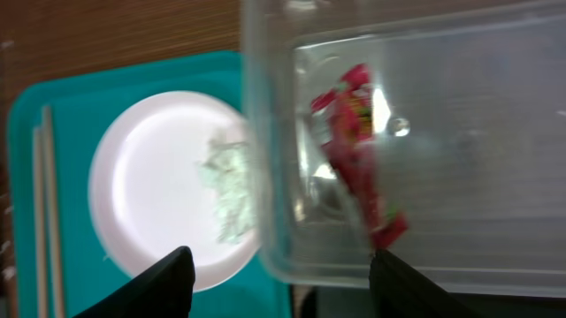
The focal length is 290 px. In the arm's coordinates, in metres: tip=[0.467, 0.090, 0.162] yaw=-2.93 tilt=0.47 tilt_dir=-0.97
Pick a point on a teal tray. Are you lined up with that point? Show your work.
Teal tray: at (87, 98)
Where the gripper would land: (315, 199)
Offset right in the picture ≈ -0.244 m
Offset up in the picture ≈ 0.096 m
Picture right, in the arm's axes = (cos(yaw), sin(yaw)) = (cos(-2.93), sin(-2.93)) = (-0.978, -0.210)
Picture up, in the arm's axes = (-sin(yaw), cos(yaw)) = (0.210, -0.978)
Move = offset right × picture right + offset up × picture up = -0.244 × (-0.978, -0.210) + 0.096 × (0.210, -0.978) = (0.259, -0.043) m
Goal = tip + move = (0.467, 0.090) + (0.259, -0.043) = (0.726, 0.047) m
Distance to move = √(0.259² + (-0.043)²) = 0.263 m
Lined up (within 0.02 m)? 0.263 ≥ 0.02, so no
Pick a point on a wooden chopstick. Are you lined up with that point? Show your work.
Wooden chopstick: at (48, 119)
Where the gripper would land: (315, 199)
Offset right in the picture ≈ -0.295 m
Offset up in the picture ≈ 0.076 m
Picture right, in the arm's axes = (cos(yaw), sin(yaw)) = (cos(-2.93), sin(-2.93)) = (-0.978, -0.210)
Picture up, in the arm's axes = (-sin(yaw), cos(yaw)) = (0.210, -0.978)
Move = offset right × picture right + offset up × picture up = -0.295 × (-0.978, -0.210) + 0.076 × (0.210, -0.978) = (0.304, -0.012) m
Goal = tip + move = (0.467, 0.090) + (0.304, -0.012) = (0.771, 0.078) m
Distance to move = √(0.304² + (-0.012)²) = 0.304 m
Lined up (within 0.02 m)? 0.304 ≥ 0.02, so no
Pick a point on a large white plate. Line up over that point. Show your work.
Large white plate: at (152, 201)
Where the gripper would land: (315, 199)
Offset right in the picture ≈ -0.162 m
Offset up in the picture ≈ -0.010 m
Picture right, in the arm's axes = (cos(yaw), sin(yaw)) = (cos(-2.93), sin(-2.93)) = (-0.978, -0.210)
Picture up, in the arm's axes = (-sin(yaw), cos(yaw)) = (0.210, -0.978)
Move = offset right × picture right + offset up × picture up = -0.162 × (-0.978, -0.210) + (-0.010) × (0.210, -0.978) = (0.156, 0.044) m
Goal = tip + move = (0.467, 0.090) + (0.156, 0.044) = (0.623, 0.134) m
Distance to move = √(0.156² + 0.044²) = 0.162 m
Already lined up (within 0.02 m)? 0.162 ≥ 0.02, so no
